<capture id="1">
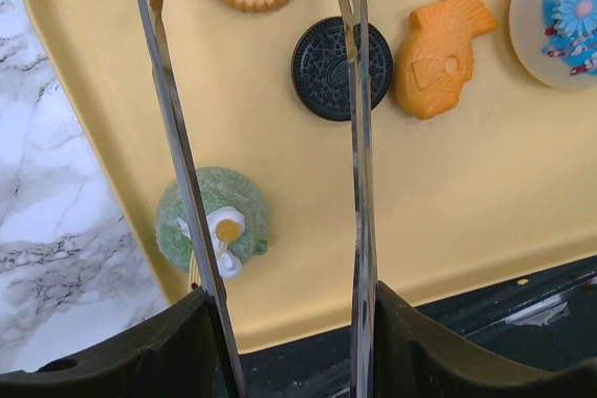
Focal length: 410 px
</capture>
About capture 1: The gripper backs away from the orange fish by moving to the left.
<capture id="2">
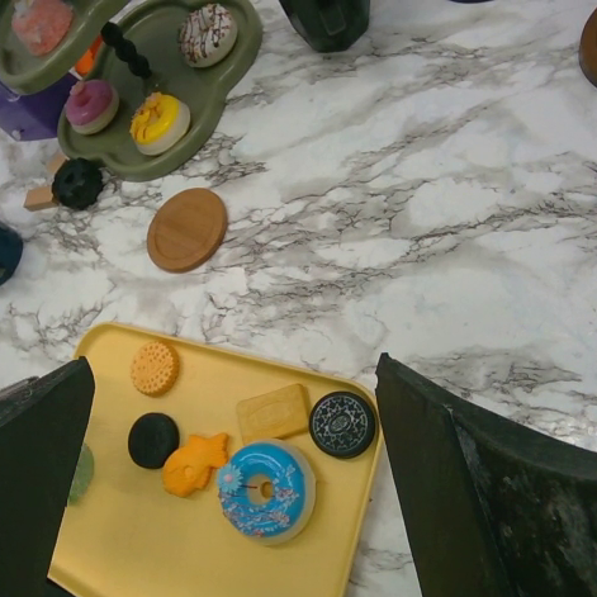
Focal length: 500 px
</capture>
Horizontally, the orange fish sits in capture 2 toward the left.
